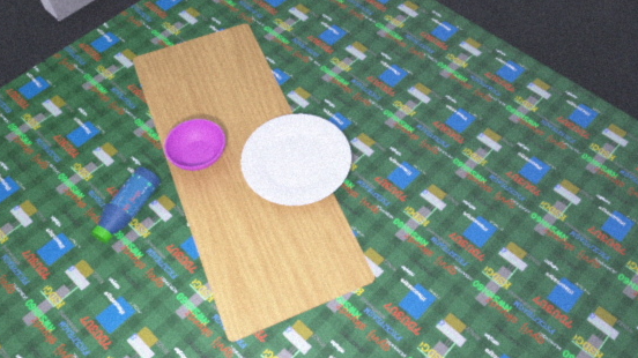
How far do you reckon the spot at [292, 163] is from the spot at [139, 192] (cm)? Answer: About 26.0 cm.
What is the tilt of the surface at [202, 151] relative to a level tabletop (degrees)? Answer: About 0°.
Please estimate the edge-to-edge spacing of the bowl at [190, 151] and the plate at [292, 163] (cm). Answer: About 3.2 cm.
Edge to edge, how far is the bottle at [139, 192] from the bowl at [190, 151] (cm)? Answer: About 3.4 cm.
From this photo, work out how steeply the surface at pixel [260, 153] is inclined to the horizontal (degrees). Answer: About 18°.
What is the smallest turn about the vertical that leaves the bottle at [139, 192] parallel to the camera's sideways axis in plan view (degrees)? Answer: About 62°.
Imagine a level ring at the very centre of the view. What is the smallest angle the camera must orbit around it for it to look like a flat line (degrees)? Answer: About 58°.
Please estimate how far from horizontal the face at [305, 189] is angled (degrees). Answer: About 16°.
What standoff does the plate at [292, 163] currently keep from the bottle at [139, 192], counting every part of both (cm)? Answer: About 13.7 cm.
